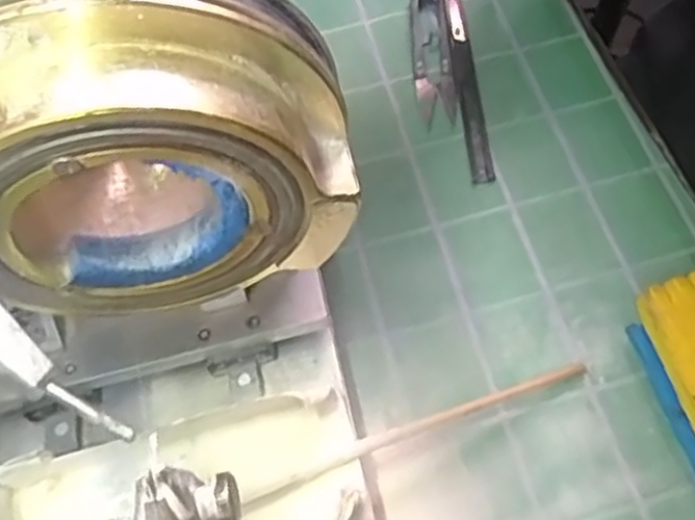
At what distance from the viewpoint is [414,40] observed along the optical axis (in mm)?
420

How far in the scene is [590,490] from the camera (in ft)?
0.974

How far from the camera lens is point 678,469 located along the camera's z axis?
295 millimetres

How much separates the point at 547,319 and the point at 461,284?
0.140ft

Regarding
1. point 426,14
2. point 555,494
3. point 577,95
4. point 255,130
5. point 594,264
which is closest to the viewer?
point 255,130

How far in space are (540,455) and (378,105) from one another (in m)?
0.198

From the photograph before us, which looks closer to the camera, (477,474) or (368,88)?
(477,474)

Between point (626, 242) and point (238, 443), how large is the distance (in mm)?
194

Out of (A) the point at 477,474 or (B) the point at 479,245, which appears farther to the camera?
(B) the point at 479,245

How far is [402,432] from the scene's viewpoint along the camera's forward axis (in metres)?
0.296

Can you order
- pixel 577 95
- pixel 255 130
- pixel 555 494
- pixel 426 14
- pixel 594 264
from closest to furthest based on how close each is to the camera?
pixel 255 130 → pixel 555 494 → pixel 594 264 → pixel 577 95 → pixel 426 14

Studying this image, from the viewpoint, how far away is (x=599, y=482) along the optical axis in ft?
0.977

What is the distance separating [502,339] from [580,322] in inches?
1.39

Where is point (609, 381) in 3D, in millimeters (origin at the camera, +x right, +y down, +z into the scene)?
(111, 51, 316)

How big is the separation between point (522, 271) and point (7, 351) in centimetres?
23.3

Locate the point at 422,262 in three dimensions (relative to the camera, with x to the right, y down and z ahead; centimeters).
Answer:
(3.6, 0.1, 35.5)

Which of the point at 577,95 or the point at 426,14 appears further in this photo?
the point at 426,14

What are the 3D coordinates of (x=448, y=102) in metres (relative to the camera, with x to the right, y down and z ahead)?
(0.054, -0.084, 0.393)

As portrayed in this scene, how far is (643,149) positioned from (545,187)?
0.181 feet

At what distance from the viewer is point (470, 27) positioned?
41.6 centimetres

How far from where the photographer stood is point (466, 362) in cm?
32.9

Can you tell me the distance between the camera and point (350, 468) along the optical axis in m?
0.288

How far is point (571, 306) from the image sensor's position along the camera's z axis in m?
0.333
